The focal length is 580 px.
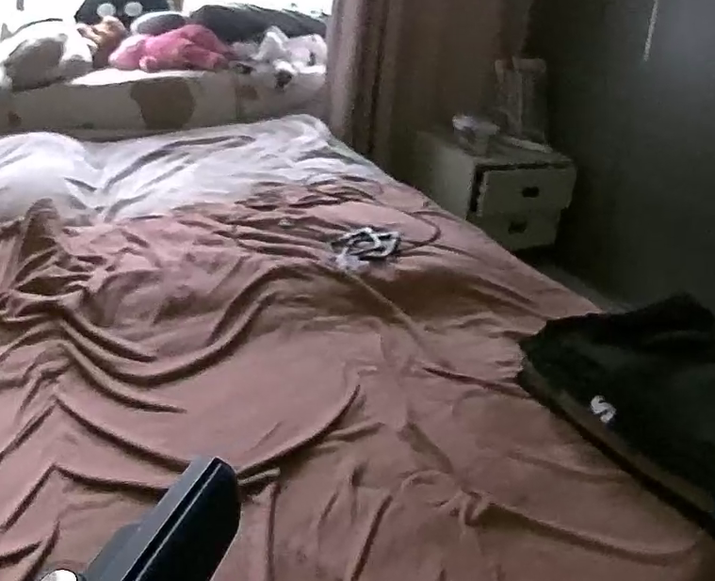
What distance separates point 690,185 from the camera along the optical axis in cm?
140.0

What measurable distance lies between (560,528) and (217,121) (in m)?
1.563

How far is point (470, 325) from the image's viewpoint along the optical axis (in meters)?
0.814

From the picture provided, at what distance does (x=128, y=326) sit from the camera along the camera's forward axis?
2.514 ft

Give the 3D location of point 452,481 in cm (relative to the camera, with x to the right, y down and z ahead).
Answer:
(9.1, 19.3, 55.0)

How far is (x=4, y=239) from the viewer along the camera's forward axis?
0.922 metres

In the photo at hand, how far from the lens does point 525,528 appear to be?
0.495 metres

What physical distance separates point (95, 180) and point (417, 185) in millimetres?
1057

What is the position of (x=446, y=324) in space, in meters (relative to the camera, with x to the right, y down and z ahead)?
(0.127, 0.049, 0.819)

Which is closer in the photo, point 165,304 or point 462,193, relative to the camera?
point 165,304

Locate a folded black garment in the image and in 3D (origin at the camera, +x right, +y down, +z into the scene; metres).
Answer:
(679, 382), at (0.353, 0.106, 0.559)

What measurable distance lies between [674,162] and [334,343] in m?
1.222

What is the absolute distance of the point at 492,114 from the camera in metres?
1.854

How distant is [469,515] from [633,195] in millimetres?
1407

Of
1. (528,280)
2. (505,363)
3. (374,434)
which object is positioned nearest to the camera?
(374,434)

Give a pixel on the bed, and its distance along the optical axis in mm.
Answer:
(142, 354), 722 mm

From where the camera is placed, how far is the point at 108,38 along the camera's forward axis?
5.674 feet

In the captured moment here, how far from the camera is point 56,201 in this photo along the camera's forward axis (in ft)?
3.324

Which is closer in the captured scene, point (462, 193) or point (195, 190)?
point (195, 190)
